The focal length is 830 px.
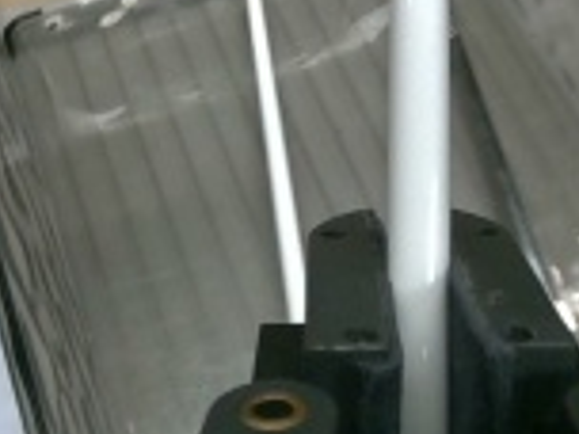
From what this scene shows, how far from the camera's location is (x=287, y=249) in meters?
0.216

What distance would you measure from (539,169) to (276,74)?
3.16 inches

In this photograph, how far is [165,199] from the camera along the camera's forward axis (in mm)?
224

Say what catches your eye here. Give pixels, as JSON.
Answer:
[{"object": "thin white stick", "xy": [417, 51]}]

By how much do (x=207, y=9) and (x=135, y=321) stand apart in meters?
0.102

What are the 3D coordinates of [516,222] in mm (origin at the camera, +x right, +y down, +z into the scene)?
(61, 2, 219)

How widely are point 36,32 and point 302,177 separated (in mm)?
94

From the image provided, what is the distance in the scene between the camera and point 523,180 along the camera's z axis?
0.738 feet

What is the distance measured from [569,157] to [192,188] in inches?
4.13

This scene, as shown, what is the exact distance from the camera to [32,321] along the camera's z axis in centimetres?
14.4

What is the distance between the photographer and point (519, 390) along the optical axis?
0.240ft

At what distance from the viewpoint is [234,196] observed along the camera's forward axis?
225 mm

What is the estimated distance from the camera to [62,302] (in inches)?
7.40

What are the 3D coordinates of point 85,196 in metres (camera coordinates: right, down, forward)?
(-0.054, -0.006, 0.225)

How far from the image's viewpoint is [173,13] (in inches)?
10.02
